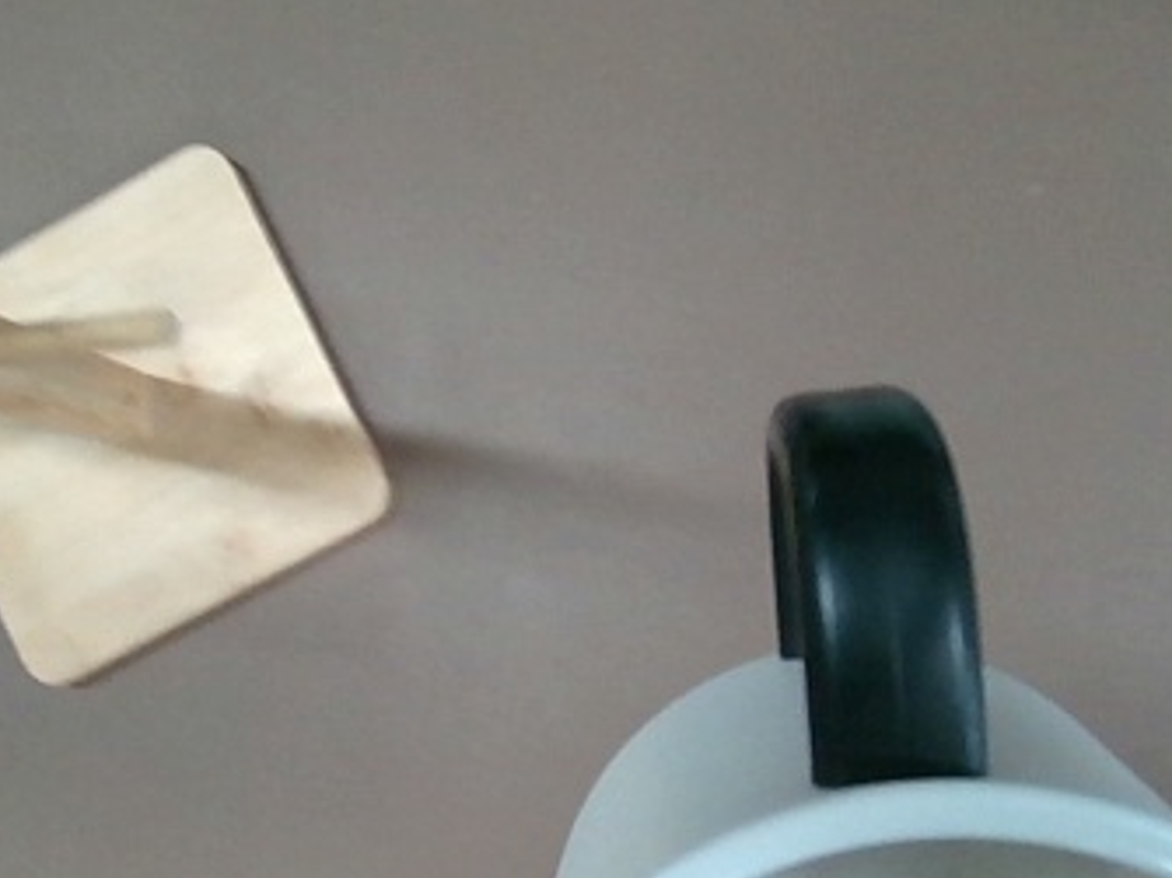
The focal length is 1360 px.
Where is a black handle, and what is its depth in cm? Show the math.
Pixel: (865, 505)
Edges: (859, 389), (890, 776)
Apparent span = sqrt((890 - 859)**2 + (776 - 389)**2) = 388 px
Real span ~ 4.0 cm
Depth = focal length * real span / apparent span = 1360 * 4.0 / 388 = 14.0 cm
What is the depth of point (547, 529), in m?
0.509
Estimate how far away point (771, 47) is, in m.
0.498
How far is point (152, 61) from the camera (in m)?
0.528
